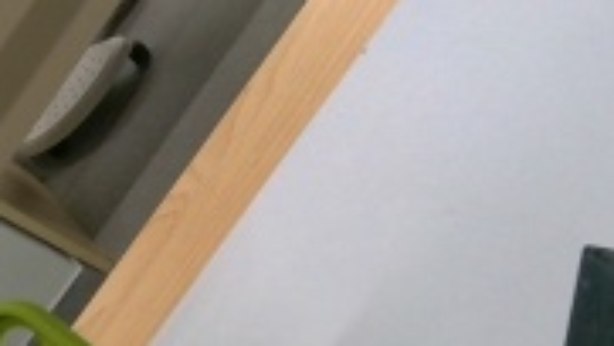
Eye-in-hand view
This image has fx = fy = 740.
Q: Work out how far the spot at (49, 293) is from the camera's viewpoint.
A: 4.7ft from the camera.
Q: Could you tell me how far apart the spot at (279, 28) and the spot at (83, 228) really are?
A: 2.1ft or so.
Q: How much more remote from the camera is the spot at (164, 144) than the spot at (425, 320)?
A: The spot at (164, 144) sits 4.6ft further back.
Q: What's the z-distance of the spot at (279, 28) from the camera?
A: Roughly 5.3ft.
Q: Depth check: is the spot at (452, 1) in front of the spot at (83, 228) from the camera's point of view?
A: yes
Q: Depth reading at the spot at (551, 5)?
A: I'd estimate 1.0ft.
